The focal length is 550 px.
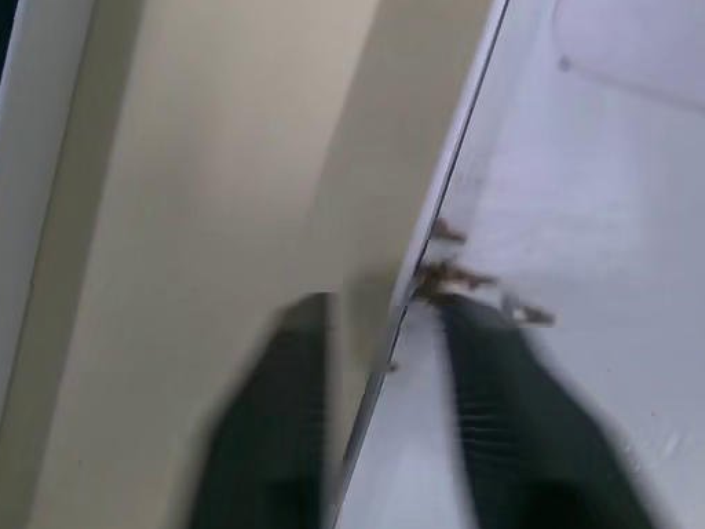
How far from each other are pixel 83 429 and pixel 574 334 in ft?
0.353

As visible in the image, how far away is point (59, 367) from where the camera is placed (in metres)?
0.117

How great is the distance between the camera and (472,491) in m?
0.079

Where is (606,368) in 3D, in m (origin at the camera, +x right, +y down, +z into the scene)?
(0.052, 0.021, 0.112)

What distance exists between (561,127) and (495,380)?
0.061 metres

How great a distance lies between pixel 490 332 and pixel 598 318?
0.143 ft

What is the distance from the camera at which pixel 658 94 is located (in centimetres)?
11.1

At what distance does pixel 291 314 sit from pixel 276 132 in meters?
0.050

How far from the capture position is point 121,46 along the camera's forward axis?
0.391 ft

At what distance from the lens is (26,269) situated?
0.368 ft

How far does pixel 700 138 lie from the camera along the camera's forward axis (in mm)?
111

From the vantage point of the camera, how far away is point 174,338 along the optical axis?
0.398ft

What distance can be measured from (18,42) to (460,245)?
0.088m

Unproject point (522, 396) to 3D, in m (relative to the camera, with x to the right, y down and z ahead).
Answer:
(0.022, 0.017, 0.070)

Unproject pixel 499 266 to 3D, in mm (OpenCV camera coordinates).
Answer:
(29, 0, 109)

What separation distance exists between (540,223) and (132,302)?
0.293 feet

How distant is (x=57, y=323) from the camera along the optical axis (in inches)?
4.58

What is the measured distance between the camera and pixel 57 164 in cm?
11.5
